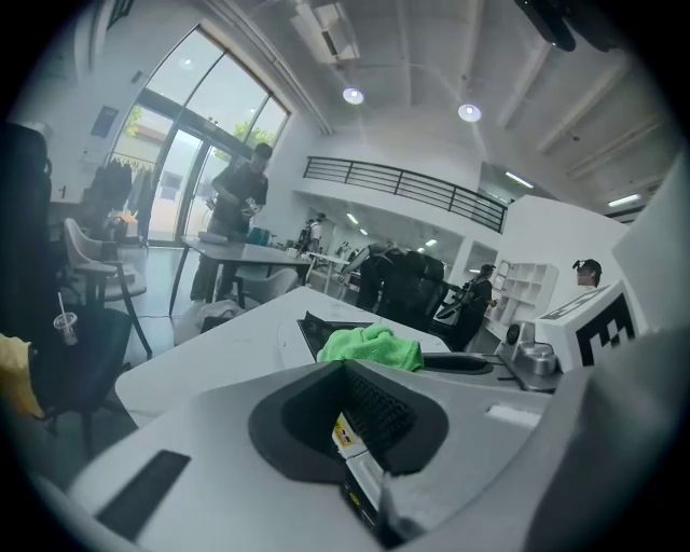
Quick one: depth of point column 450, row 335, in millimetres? approx. 2640 mm
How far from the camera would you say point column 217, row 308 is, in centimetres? approx. 65.7 cm
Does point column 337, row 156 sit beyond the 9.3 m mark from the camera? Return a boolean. false
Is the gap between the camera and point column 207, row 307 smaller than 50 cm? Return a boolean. false
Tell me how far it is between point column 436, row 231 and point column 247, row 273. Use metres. approx. 4.720 m
